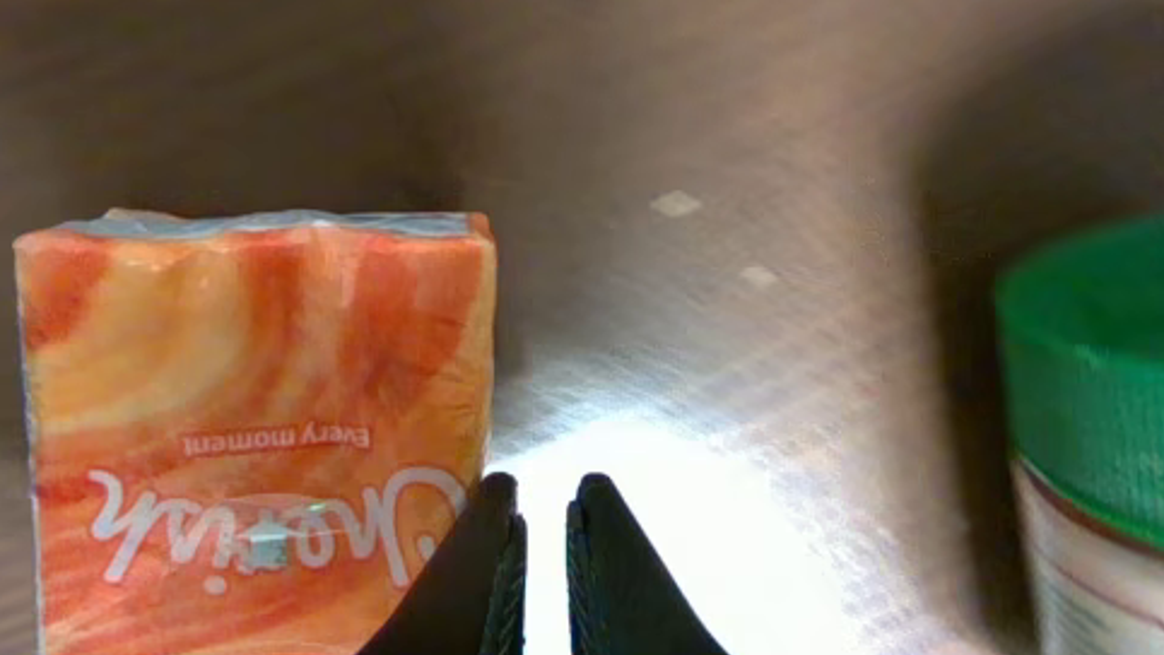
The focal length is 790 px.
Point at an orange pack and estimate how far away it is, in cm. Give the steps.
Position in the image: (256, 347)
Edges: (32, 441), (485, 441)
Span in the image = 485 − 32 = 453 px
Physical span ≈ 4.8 cm
Distance = focal length × physical span ÷ span in the image = 790 × 4.8 ÷ 453 = 8.4 cm
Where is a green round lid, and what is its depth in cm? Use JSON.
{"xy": [1150, 311], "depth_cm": 9.7}
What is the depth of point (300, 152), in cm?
11.0
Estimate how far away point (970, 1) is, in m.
0.121
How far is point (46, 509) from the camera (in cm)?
8.2
